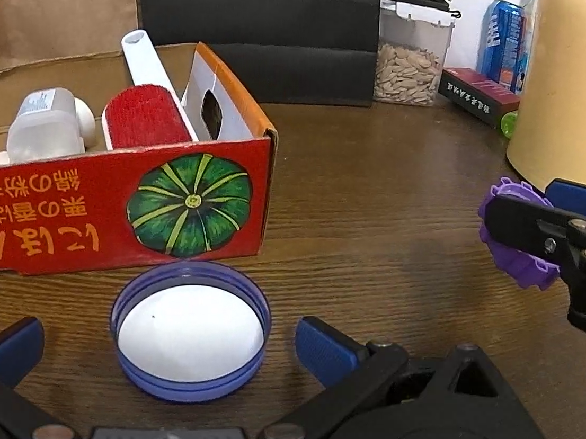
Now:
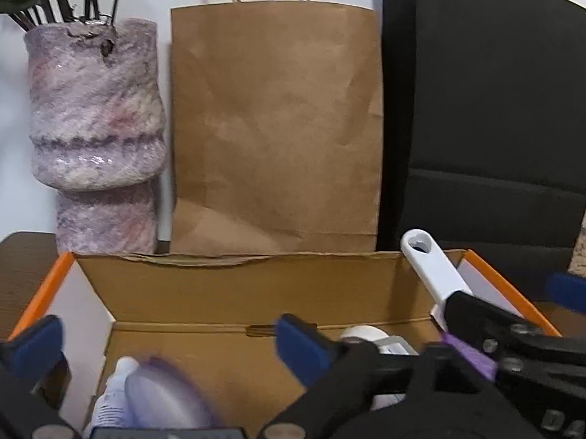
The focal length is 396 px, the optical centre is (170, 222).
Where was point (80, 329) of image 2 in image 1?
out of view
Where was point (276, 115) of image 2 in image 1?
out of view
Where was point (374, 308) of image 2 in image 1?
hidden
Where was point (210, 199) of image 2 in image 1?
[14, 51]
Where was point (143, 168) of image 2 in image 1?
out of view
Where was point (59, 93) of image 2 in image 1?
out of view
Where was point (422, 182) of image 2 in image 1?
out of view
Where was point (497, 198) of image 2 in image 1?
[244, 4]
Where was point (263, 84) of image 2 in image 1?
out of view
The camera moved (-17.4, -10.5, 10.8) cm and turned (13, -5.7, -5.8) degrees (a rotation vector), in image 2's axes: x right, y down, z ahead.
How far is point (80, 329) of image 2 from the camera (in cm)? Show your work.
Match in image 1: out of view, so can't triangulate
Depth by eye: about 25.4 cm
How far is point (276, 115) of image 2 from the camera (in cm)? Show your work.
Match in image 1: out of view, so can't triangulate
Depth by eye: about 34.0 cm
